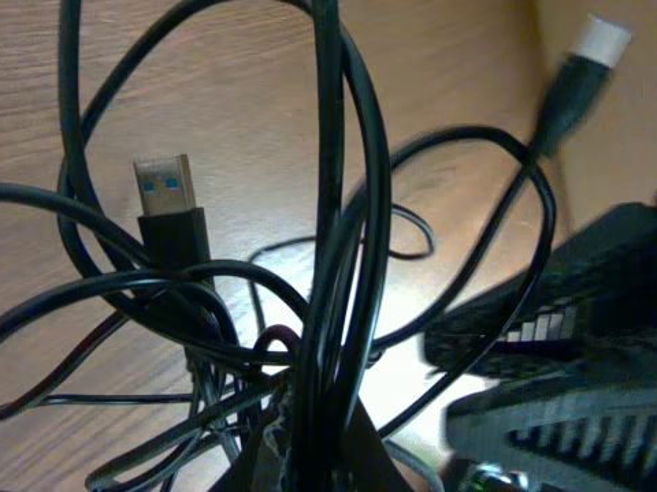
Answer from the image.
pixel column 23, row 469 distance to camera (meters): 0.224
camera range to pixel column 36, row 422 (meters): 0.228
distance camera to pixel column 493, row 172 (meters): 0.604
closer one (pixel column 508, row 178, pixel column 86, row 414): pixel column 86, row 414
